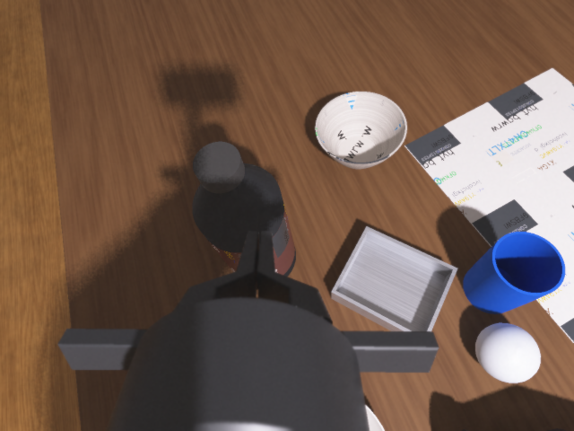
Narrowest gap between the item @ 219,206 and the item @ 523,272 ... 0.16 m
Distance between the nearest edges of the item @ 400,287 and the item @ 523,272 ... 0.01 m
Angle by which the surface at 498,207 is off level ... 0°
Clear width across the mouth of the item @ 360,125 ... 0.09 m
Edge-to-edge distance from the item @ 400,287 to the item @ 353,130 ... 0.06 m
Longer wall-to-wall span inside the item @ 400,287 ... 0.08 m
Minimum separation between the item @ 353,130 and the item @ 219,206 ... 0.08 m
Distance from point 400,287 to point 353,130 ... 0.18 m
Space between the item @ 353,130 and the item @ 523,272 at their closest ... 0.12 m
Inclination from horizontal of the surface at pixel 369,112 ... 63°
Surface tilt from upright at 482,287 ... 1°
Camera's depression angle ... 64°
